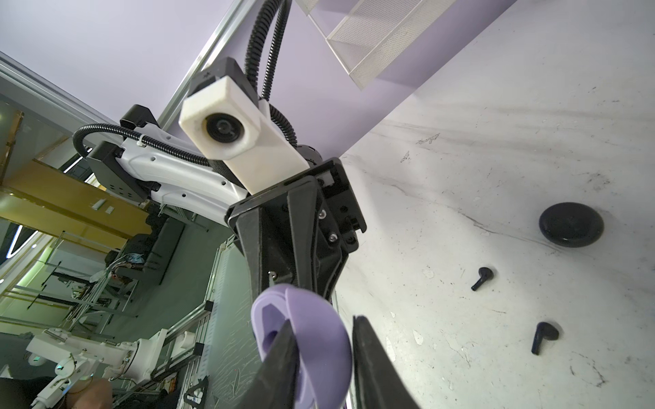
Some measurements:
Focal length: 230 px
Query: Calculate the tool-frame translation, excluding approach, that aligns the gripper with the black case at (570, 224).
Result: Move 27.1 centimetres to the right and 4.9 centimetres down.
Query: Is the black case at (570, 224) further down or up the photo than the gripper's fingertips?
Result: The black case at (570, 224) is further up in the photo.
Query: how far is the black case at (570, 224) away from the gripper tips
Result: Estimated at 31.2 centimetres.
